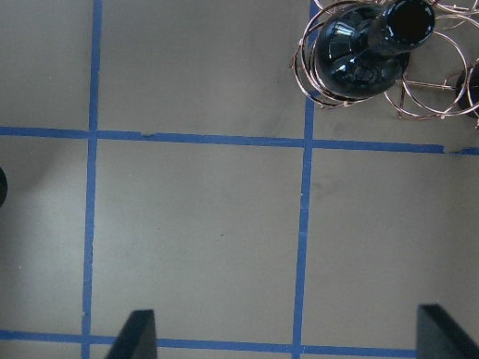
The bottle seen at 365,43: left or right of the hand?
Right, judging by the image.
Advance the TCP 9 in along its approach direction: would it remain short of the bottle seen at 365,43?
No.
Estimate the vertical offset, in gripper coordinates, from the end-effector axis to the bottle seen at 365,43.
The gripper should go 4.7 in up.
